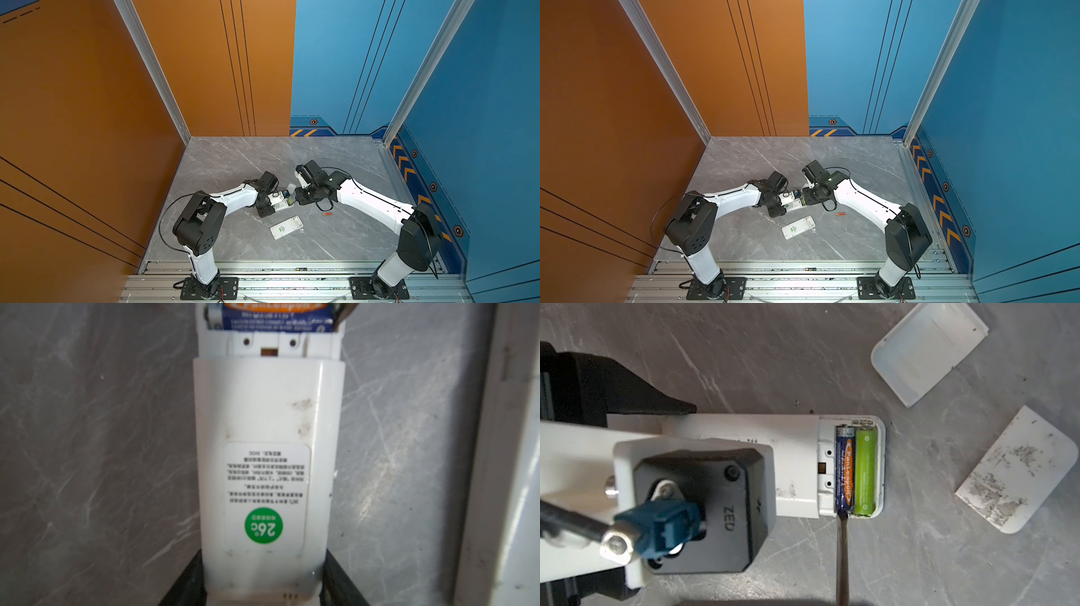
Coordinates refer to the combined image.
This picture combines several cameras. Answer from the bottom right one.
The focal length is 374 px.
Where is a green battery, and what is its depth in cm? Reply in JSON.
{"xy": [865, 470], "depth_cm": 19.7}
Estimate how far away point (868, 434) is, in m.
0.197
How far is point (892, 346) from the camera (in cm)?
20.7
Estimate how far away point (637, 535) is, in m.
0.082
